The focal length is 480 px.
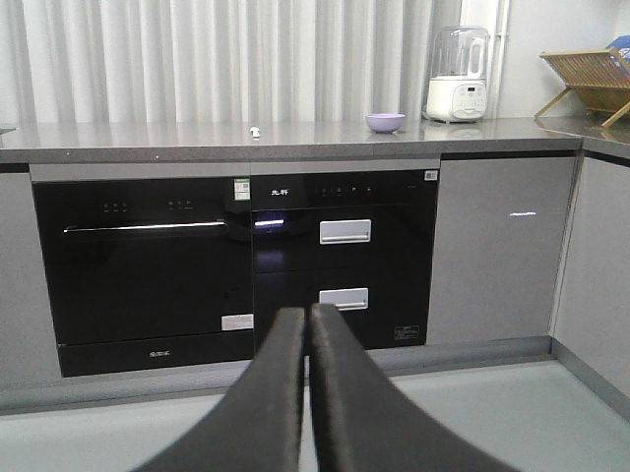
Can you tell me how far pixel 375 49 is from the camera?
6.499ft

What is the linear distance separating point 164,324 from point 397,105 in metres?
1.263

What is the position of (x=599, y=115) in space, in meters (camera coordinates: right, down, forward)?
(1.245, -0.423, 2.073)

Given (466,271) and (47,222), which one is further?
(466,271)

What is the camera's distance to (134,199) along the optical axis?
4.492 feet

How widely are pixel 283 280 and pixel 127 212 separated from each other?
50.2 centimetres

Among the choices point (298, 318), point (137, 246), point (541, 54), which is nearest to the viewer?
point (298, 318)

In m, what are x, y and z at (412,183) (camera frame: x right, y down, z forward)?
(0.334, -0.099, 1.498)

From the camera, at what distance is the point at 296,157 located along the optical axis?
1414mm

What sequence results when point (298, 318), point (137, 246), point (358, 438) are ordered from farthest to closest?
point (137, 246), point (298, 318), point (358, 438)

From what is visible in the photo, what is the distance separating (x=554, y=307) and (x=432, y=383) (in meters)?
0.506

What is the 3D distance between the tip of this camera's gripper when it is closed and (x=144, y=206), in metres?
1.339

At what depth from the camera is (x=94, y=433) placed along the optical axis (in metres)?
1.436

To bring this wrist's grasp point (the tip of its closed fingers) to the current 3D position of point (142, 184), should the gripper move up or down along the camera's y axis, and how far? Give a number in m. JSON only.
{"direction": "up", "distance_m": 0.117}

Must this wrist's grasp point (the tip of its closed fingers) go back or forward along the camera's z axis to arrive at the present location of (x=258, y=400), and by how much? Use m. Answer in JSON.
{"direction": "back", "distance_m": 0.044}

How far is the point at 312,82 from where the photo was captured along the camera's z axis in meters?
1.954

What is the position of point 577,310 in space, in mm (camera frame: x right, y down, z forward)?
(891, 309, 1608)

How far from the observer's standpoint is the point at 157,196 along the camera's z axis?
1379 mm

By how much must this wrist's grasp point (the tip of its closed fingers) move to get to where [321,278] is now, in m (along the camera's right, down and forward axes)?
(0.055, 0.171, 1.423)

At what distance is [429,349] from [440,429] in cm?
174.5

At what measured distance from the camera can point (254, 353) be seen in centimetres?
158.2

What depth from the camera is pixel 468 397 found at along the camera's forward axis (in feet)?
5.210

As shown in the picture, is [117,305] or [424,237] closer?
[117,305]

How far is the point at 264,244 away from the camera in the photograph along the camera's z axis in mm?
1476

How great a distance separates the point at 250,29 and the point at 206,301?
105.8 cm

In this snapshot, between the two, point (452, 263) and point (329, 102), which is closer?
point (452, 263)

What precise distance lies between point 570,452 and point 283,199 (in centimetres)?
106.9
